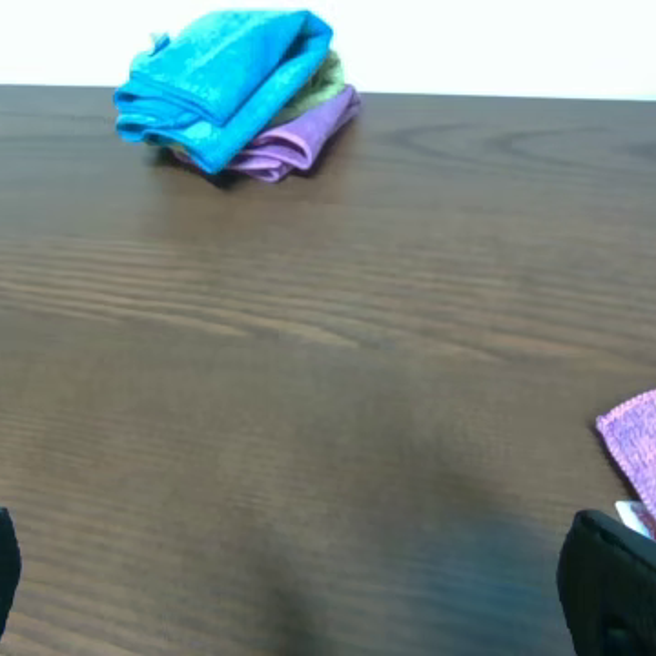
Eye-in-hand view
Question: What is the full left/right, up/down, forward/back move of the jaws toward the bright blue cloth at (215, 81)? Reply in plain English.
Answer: Move the gripper 4.6 centimeters to the left, 4.7 centimeters up and 36.2 centimeters forward.

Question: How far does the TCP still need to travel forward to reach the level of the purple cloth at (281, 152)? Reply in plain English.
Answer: 38.4 centimeters ahead.

